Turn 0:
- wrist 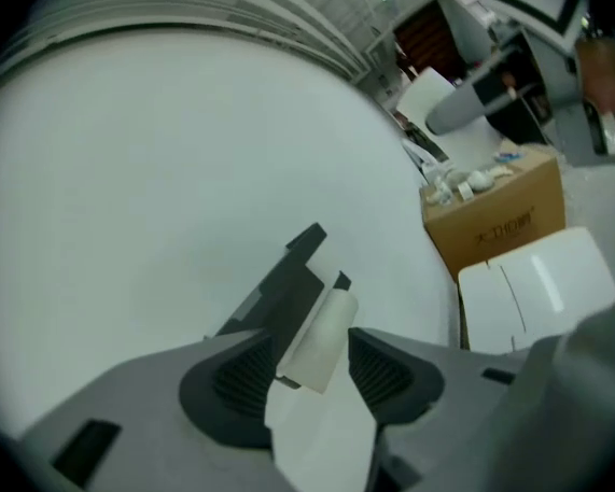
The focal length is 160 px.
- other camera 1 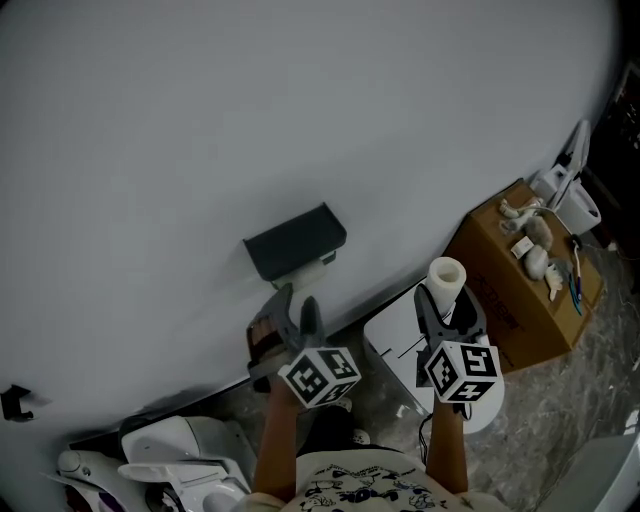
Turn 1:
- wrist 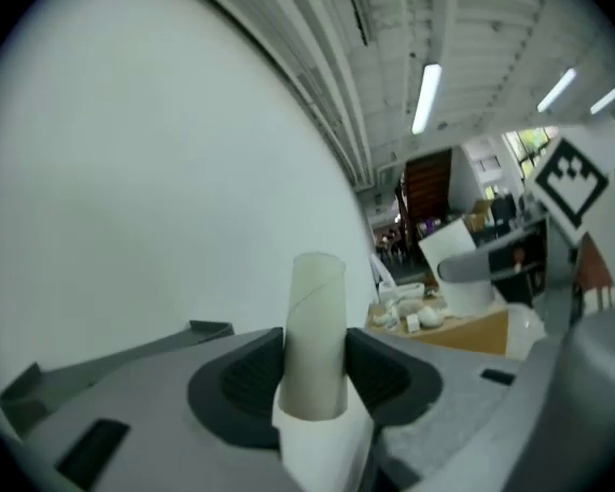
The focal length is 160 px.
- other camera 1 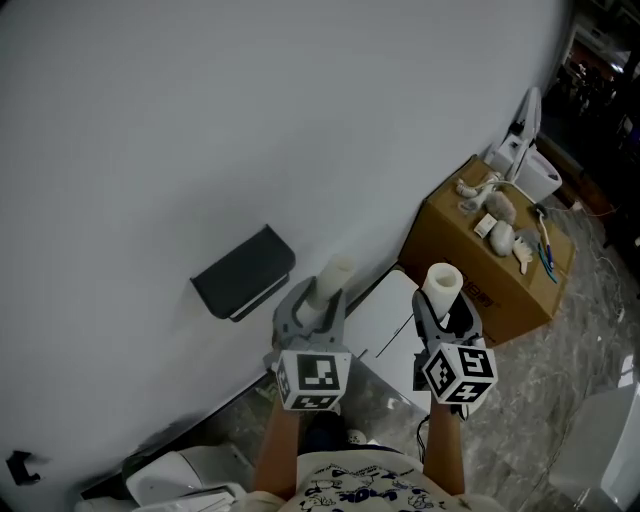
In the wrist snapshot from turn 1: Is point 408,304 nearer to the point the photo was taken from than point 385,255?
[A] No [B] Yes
B

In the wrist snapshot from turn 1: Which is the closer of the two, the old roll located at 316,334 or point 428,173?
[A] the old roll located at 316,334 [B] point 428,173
A

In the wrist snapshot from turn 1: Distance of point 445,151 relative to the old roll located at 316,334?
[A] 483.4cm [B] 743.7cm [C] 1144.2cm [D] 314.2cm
A

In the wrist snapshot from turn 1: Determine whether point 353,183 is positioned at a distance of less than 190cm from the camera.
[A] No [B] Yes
A

